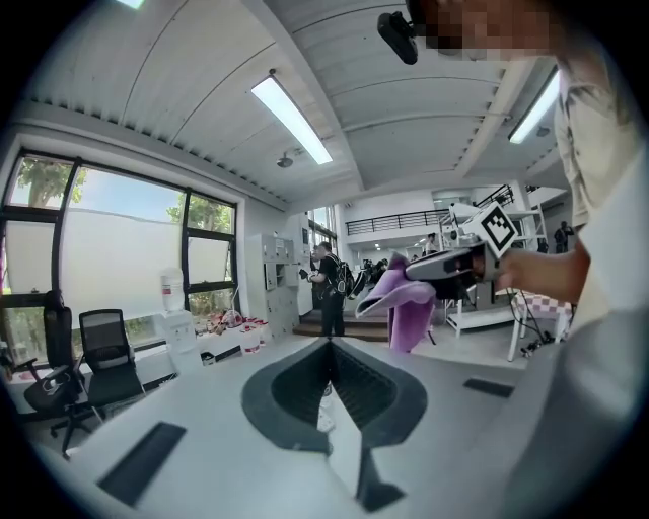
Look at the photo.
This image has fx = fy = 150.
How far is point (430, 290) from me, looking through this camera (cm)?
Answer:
Looks like 19.2 cm.
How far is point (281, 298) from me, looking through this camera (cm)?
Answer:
Looks like 267.7 cm.
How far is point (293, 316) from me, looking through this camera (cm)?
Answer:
Looks like 293.3 cm.
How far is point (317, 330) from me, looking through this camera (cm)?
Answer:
Looks like 276.2 cm.
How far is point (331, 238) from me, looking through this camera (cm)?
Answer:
Looks like 544.7 cm.
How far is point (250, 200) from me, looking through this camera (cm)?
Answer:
Looks like 275.0 cm.
